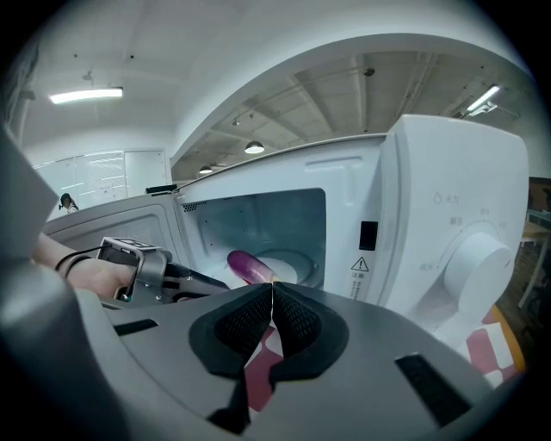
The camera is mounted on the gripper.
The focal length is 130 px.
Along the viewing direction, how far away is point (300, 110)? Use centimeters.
315.2cm.
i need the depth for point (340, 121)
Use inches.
137.5in.
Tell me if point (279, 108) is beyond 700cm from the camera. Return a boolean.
False
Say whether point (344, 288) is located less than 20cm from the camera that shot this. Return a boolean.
True
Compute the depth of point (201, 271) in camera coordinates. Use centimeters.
28.1cm.
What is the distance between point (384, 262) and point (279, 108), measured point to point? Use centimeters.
431.7cm.
